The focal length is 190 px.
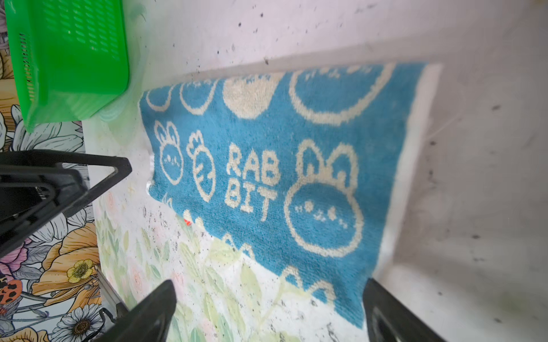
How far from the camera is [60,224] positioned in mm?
536

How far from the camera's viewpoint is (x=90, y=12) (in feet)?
0.797

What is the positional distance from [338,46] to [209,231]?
174mm

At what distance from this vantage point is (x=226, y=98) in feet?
0.459

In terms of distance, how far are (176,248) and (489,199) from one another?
0.978ft

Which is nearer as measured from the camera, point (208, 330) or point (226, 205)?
point (226, 205)

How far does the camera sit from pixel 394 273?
10.9cm

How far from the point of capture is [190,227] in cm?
23.3

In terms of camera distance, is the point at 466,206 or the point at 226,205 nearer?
the point at 466,206

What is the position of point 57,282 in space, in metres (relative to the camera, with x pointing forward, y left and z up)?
(0.541, 0.600, -0.267)

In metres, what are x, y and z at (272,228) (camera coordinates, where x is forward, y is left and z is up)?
(0.141, -0.002, -0.033)

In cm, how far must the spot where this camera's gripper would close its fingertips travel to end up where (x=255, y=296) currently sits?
10.0

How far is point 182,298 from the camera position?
27.0 cm

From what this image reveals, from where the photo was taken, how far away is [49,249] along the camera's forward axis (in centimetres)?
52.4

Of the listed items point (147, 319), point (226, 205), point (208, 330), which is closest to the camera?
point (147, 319)

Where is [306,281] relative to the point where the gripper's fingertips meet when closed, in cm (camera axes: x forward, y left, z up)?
(3.6, -2.6, -1.3)

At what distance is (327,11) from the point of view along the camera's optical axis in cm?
11.2

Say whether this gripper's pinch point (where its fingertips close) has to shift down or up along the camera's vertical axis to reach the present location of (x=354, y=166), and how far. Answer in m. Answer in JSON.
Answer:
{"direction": "up", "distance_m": 0.058}

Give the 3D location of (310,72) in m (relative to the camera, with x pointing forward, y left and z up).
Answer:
(0.106, -0.023, 0.056)

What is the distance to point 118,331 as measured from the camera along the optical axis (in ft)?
0.210

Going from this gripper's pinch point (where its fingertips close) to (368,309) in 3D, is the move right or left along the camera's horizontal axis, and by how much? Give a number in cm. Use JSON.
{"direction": "right", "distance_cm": 4.6}

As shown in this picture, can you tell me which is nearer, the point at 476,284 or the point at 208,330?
the point at 476,284

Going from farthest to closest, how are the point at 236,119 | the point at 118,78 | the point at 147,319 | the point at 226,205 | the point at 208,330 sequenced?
the point at 118,78
the point at 208,330
the point at 226,205
the point at 236,119
the point at 147,319

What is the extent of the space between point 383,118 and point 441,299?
0.297 ft

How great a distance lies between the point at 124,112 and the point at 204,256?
0.884 feet

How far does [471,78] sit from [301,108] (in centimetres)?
7.4

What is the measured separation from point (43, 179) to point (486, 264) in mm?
230
